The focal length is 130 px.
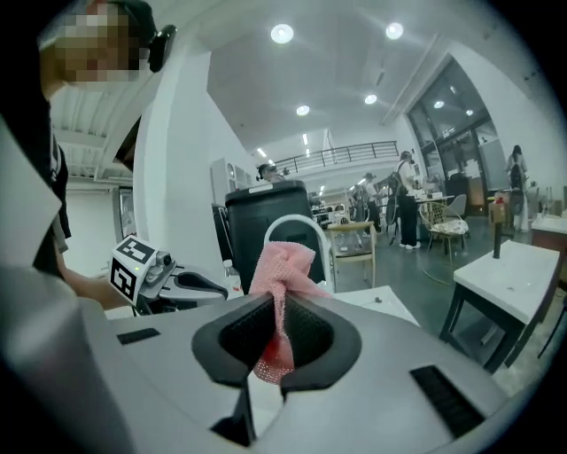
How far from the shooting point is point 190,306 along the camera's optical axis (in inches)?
6.38

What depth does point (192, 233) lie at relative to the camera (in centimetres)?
53.0

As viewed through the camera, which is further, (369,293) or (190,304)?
(369,293)

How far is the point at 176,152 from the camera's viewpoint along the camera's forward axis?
1.517 feet

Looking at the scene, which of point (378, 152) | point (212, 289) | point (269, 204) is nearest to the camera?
point (212, 289)

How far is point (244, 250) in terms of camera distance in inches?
31.95

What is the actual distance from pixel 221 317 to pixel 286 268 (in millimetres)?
61

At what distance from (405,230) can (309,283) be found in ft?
9.45

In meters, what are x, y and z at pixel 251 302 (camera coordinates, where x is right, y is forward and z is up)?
(-0.021, 0.083, -0.053)

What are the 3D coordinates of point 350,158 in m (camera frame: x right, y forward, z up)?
(3.367, 5.768, 3.272)

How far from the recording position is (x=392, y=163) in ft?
17.57

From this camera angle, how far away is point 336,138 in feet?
18.66

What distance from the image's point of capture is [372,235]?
1.06 metres

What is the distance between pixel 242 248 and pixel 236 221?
0.580ft

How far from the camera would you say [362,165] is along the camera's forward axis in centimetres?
568.6

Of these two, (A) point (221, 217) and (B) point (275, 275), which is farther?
(A) point (221, 217)

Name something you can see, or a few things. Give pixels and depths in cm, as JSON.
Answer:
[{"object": "scrubber", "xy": [282, 263], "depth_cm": 10.6}]

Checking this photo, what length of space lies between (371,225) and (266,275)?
1.24 m
